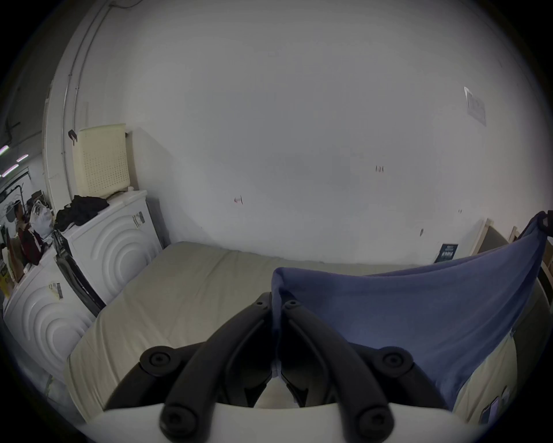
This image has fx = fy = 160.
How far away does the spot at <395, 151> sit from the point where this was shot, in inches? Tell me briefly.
Roughly 21.3 inches.
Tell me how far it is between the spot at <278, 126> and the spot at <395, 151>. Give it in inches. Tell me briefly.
Best guess: 20.3 inches.
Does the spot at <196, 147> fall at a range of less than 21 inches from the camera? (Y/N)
N
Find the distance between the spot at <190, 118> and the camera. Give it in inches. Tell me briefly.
Roughly 26.6 inches.
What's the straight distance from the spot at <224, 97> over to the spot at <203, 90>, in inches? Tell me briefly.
About 5.7 inches apart.
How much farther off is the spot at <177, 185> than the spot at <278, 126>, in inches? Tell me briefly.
9.9 inches.
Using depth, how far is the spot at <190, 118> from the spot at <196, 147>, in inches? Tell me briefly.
6.9 inches or so.
